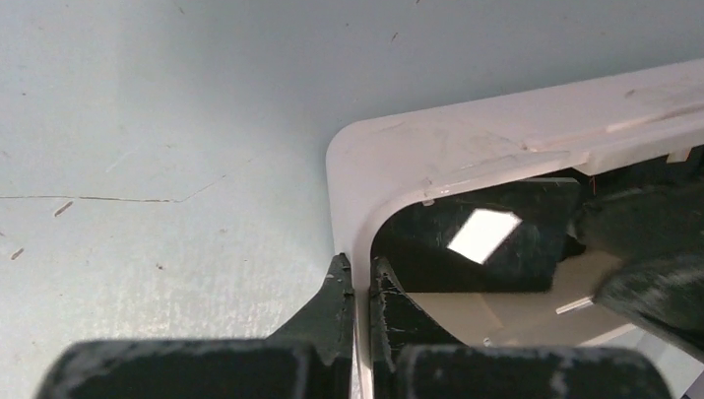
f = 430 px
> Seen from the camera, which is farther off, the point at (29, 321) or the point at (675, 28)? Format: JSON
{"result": "point at (675, 28)"}
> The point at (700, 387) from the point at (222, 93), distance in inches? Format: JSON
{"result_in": 32.5}
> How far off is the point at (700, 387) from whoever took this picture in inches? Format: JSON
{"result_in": 24.4}
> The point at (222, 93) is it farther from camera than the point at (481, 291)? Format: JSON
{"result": false}
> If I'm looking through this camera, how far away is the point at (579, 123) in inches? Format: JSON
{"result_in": 5.4}
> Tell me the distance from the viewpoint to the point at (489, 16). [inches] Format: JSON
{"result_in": 6.1}
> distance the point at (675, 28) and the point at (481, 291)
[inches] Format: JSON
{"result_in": 6.3}
